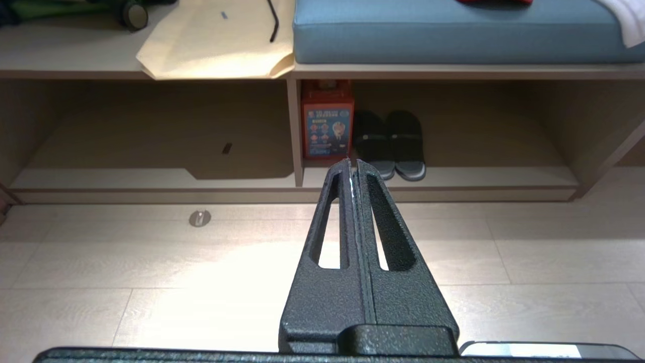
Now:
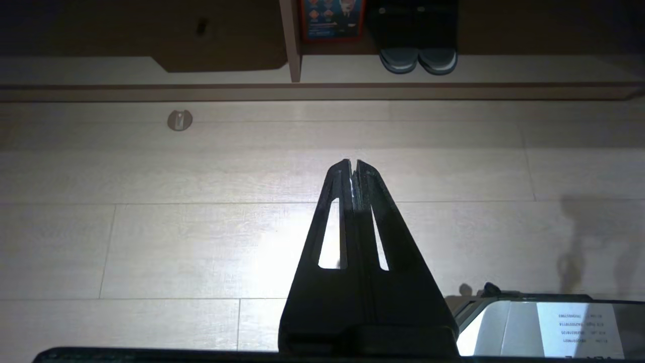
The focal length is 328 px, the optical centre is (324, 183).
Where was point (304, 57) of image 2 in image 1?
[306, 169]
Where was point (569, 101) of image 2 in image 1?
[524, 203]
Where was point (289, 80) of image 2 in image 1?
[294, 185]
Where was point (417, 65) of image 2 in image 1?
[395, 174]
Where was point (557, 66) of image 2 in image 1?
[506, 175]
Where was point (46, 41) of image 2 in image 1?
[105, 157]
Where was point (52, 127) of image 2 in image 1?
[90, 223]
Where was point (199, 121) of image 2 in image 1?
[216, 219]
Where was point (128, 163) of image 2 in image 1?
[150, 253]
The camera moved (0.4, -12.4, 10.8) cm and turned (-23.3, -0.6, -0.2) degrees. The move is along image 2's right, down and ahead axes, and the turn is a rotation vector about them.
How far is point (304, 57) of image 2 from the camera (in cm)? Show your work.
Match in image 1: (306, 169)
Lens distortion: small
Corrected for the turn = (306, 169) rotated by (23.3, 0.6, 0.2) degrees = (308, 25)
Parallax in y = 25 − 57 = -32 px
Pixels from centre = 25 − 183 = -158 px
Depth = (focal length × move down − pixels from centre × move ahead) / parallax = (328 × (-12.4) − (-158) × 10.8) / (-32) = (-4067.2 − (-1706.4)) / (-32) = -2360.8 / (-32) = 73.8 cm
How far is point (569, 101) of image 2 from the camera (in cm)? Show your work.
Match in image 1: (524, 203)
Lens distortion: small
Corrected for the turn = (524, 203) rotated by (23.3, 0.6, 0.2) degrees = (541, 65)
Parallax in y = 65 − 101 = -36 px
Pixels from centre = 65 − 183 = -118 px
Depth = (focal length × move down − pixels from centre × move ahead) / parallax = (328 × (-12.4) − (-118) × 10.8) / (-36) = (-4067.2 − (-1274.4)) / (-36) = -2792.8 / (-36) = 77.6 cm
